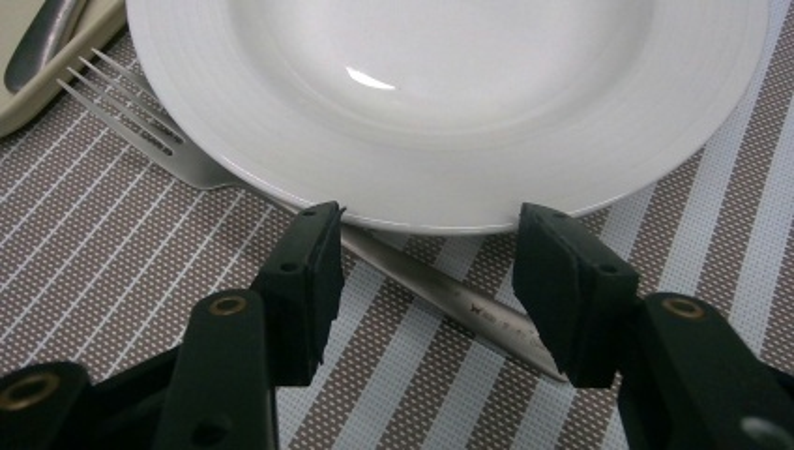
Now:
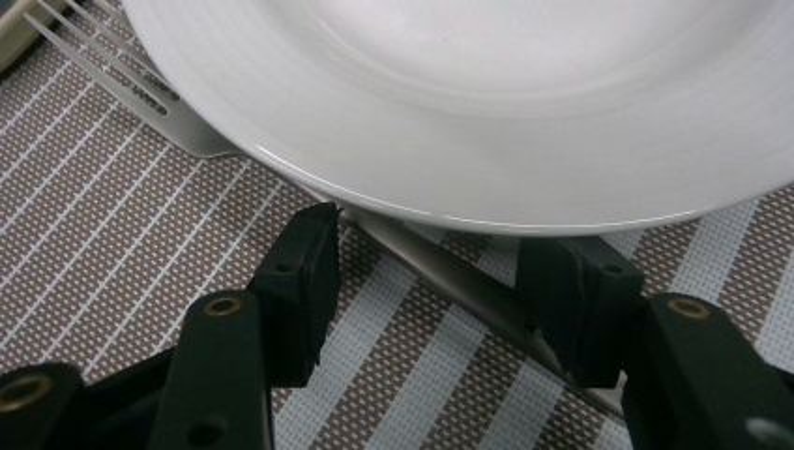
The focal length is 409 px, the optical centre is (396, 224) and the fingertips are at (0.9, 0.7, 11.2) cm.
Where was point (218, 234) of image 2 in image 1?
[219, 252]
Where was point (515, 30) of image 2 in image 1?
[455, 80]
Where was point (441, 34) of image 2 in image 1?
[395, 85]
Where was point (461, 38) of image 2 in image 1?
[412, 87]
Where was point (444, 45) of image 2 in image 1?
[399, 94]
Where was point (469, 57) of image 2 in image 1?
[419, 102]
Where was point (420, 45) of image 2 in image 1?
[379, 94]
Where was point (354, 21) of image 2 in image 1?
[326, 76]
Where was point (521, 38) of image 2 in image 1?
[459, 86]
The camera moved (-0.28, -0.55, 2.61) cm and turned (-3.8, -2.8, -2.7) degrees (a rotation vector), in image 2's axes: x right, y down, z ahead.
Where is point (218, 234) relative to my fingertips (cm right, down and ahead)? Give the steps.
Match in image 1: (219, 252)
Lens distortion: small
With the camera's turn undone = (219, 252) rotated by (3.8, 2.8, 2.7) degrees = (242, 217)
Shift in x = 242 - 218 = 24 px
Pixels from centre = 242 - 396 = -154 px
Depth = (focal length * move right - pixels from centre * move ahead) / shift = (409 * (-0.28) - (-154) * 2.61) / 24 = (-114.52 - (-401.94)) / 24 = 287.42 / 24 = 12.0 cm
Right of the camera = (x - centre x) * depth / focal length = (218 - 396) * 12.0 / 409 = -5.2 cm
Down from the camera = (y - centre y) * depth / focal length = (234 - 224) * 12.0 / 409 = 0.3 cm
From the fingertips = (right, down, depth) - fingertips = (-5.2, 0.3, 12.0) - (0.9, 0.7, 11.2) = (-6.1, -0.4, 0.8) cm
Between the fingers? no
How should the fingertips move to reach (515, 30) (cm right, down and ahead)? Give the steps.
Match in image 1: (455, 80)
Lens distortion: small
With the camera's turn undone = (455, 80) rotated by (3.8, 2.8, 2.7) degrees = (485, 51)
Shift in x = 485 - 515 = -30 px
Pixels from centre = 485 - 396 = 89 px
Depth = (focal length * move right - pixels from centre * move ahead) / shift = (409 * (-0.28) - 89 * 2.61) / (-30) = (-114.52 - 232.29) / (-30) = -346.81 / (-30) = 11.6 cm
Right of the camera = (x - centre x) * depth / focal length = (515 - 396) * 11.6 / 409 = 3.4 cm
Down from the camera = (y - centre y) * depth / focal length = (30 - 224) * 11.6 / 409 = -5.5 cm
From the fingertips = (right, down, depth) - fingertips = (3.4, -5.5, 11.6) - (0.9, 0.7, 11.2) = (2.5, -6.2, 0.4) cm
Between the fingers? no
